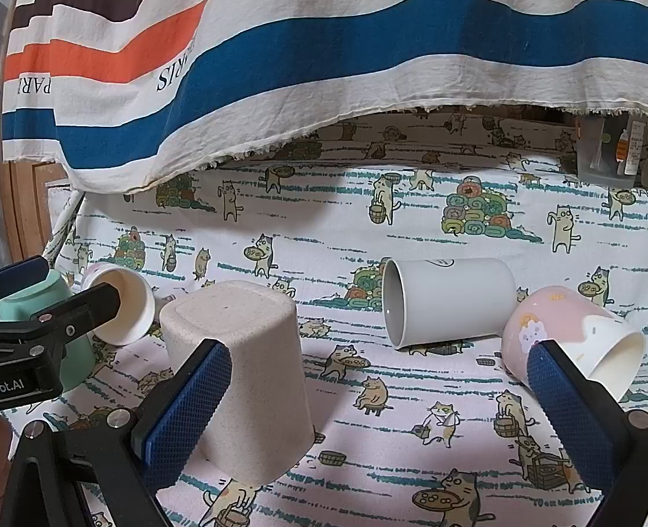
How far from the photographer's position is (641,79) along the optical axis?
0.193m

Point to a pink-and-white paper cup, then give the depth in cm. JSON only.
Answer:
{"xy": [137, 311], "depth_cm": 35.0}

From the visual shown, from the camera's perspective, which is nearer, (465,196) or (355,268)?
(465,196)

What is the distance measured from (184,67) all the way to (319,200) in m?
0.228

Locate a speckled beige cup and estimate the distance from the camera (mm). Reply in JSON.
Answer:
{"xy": [247, 370], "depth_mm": 161}

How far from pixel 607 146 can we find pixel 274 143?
337mm

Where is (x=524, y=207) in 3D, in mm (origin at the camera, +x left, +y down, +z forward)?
(-206, -56, 325)

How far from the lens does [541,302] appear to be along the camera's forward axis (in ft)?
0.731

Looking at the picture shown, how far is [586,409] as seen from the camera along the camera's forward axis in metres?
0.063

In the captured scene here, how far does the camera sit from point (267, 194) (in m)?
0.419

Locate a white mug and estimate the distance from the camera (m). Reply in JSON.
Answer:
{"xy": [450, 306], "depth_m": 0.283}

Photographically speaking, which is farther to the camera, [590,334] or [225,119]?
[225,119]

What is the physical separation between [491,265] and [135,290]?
35.8 centimetres

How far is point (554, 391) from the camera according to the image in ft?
0.259

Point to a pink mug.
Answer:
(572, 346)

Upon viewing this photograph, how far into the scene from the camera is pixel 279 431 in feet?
0.602

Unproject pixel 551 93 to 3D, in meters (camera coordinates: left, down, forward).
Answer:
(-0.246, -0.187, 0.303)

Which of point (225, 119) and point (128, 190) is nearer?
point (225, 119)

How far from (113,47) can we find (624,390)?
2.510 feet

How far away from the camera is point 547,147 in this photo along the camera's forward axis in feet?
1.375

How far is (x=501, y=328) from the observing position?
0.980 feet

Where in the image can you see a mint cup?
[77,363]
